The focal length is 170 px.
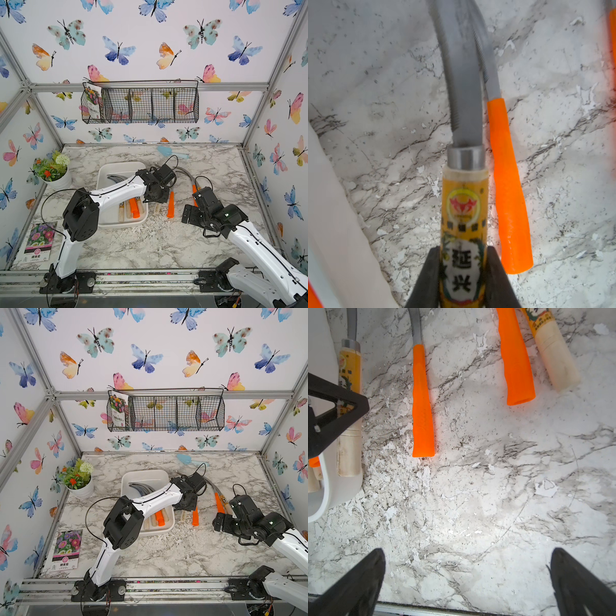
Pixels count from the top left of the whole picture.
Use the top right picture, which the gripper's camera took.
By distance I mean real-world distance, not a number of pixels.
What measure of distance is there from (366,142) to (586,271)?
0.837 feet

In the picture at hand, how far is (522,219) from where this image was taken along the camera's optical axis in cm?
15.4

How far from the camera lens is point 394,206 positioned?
0.504 feet

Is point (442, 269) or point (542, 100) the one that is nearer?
point (442, 269)

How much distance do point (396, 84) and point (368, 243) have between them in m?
0.14

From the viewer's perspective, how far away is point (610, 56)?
0.16 m

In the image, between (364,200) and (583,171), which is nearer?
(364,200)

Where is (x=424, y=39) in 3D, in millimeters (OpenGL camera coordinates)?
(-30, 87, -140)

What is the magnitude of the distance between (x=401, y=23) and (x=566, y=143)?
0.17 metres

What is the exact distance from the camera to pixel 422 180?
15.4cm

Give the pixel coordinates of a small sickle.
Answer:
(463, 213)

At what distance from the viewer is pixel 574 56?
0.521 ft

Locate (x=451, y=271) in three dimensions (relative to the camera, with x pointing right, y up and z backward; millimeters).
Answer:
(-4, -40, -62)

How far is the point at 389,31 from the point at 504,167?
139mm

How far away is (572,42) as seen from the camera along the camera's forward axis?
0.16 metres

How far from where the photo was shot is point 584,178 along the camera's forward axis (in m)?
0.17

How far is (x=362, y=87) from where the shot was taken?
13.8 cm
